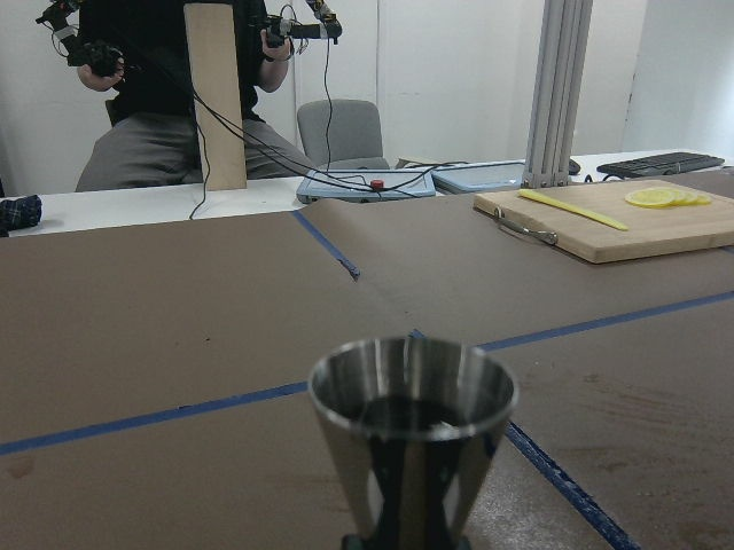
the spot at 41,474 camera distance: 26 cm.
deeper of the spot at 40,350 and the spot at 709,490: The spot at 40,350.
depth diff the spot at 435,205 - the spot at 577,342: 35 cm.
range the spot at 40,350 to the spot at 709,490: 41 cm.
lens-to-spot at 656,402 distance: 32 cm.
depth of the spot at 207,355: 37 cm.
